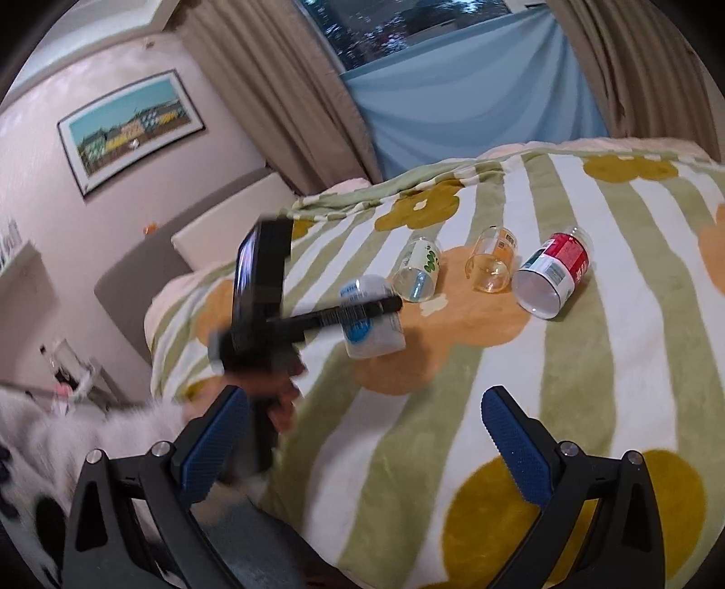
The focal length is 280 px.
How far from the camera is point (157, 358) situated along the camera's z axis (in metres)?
0.64

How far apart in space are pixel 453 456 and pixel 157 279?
1237 mm

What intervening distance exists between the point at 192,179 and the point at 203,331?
93.0 cm

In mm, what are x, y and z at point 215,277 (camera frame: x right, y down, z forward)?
(-497, -106, 842)

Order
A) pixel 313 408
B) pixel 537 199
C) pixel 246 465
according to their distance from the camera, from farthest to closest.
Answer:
1. pixel 537 199
2. pixel 313 408
3. pixel 246 465

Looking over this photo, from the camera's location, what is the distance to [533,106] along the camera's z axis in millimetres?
746

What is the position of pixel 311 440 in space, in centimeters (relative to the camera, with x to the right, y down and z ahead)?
(-5.6, 14.5, 27.9)

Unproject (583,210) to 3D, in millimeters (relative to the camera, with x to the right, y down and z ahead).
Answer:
(343, -153, 313)

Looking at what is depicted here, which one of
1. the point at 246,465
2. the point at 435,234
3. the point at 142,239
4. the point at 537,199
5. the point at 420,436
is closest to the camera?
the point at 246,465

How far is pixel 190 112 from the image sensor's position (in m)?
1.01

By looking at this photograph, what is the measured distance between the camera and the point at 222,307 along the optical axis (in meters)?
0.72

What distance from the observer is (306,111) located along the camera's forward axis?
1006 mm

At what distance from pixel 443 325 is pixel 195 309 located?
70.9cm

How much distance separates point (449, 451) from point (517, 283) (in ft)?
0.62

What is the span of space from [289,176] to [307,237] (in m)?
0.65

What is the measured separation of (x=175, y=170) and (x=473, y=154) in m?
1.40

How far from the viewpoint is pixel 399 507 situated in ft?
0.61

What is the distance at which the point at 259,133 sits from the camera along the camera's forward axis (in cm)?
121.0

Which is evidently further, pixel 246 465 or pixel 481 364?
pixel 481 364

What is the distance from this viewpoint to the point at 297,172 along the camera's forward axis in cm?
128.7

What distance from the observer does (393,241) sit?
0.60 meters

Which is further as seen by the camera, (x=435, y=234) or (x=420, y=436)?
(x=435, y=234)
